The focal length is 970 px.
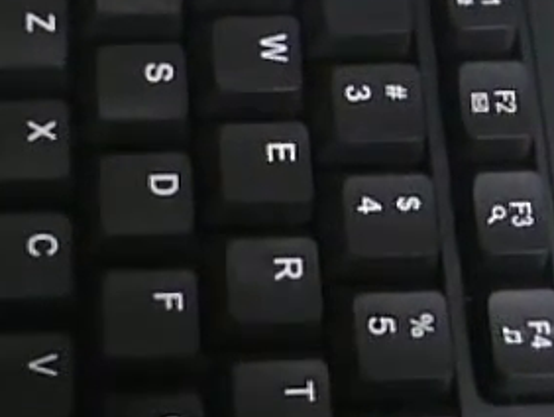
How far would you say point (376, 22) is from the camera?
165 millimetres

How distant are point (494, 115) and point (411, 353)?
1.65 inches

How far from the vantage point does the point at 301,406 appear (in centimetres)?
14.3

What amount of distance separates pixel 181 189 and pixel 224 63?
23 millimetres

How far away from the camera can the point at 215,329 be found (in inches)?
5.78

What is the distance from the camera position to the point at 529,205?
0.524 ft

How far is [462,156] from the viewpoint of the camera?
162 mm

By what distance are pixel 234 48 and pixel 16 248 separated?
1.91 inches

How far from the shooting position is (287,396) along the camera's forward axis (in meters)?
0.143

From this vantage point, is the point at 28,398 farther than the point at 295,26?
No

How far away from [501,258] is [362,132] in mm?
29

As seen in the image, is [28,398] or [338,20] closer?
[28,398]

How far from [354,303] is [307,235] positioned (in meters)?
0.013

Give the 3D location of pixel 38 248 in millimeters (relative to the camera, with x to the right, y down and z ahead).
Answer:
(-36, 6, 145)

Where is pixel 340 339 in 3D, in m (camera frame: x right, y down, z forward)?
(0.010, 0.020, 0.149)

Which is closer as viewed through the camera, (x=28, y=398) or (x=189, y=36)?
(x=28, y=398)

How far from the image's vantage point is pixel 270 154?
0.155m

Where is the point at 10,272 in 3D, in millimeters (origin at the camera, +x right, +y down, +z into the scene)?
(-40, 10, 143)

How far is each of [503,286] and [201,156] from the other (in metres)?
0.051

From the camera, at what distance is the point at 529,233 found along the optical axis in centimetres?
15.8

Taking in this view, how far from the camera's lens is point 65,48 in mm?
156
